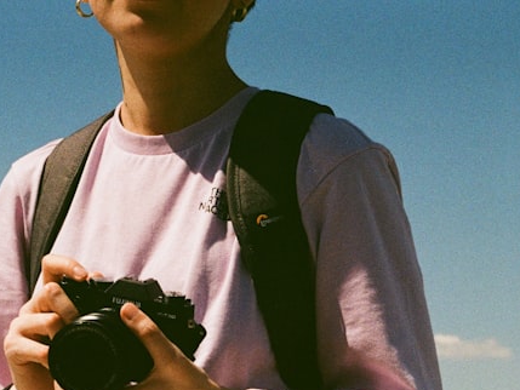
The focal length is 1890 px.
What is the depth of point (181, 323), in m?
1.68
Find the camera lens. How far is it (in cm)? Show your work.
Position in the image: (97, 355)
Edges: (47, 360), (146, 351)
Size in the image = √((146 − 47)² + (360 − 351)²) = 99 px
Actual size ≈ 8.6 cm
Depth = focal length × actual size / size in the image = 1890 × 8.6 / 99 = 164.2 cm
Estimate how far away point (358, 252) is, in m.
1.74
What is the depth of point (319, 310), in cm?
175.9
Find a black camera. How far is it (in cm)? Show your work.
Position in the image: (109, 338)
Edges: (50, 367), (188, 299)
Size in the image = √((188 − 50)² + (367 − 299)²) = 154 px
Actual size ≈ 13.5 cm
Depth = focal length × actual size / size in the image = 1890 × 13.5 / 154 = 165.7 cm
